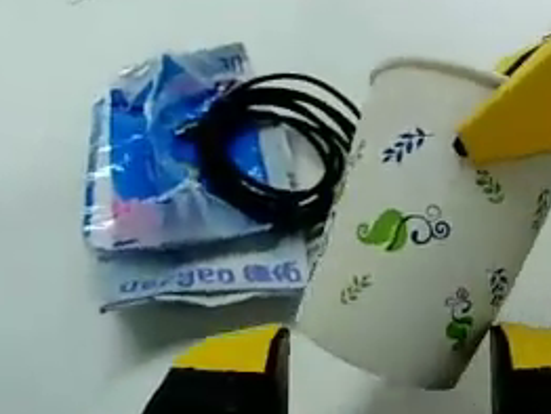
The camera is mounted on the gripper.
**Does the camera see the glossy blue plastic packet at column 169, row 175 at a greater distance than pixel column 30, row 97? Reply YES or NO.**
NO

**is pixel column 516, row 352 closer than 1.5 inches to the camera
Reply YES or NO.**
NO

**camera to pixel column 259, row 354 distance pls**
10.4 centimeters

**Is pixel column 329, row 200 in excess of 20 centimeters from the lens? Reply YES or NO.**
YES

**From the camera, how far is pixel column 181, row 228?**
22.3 centimeters

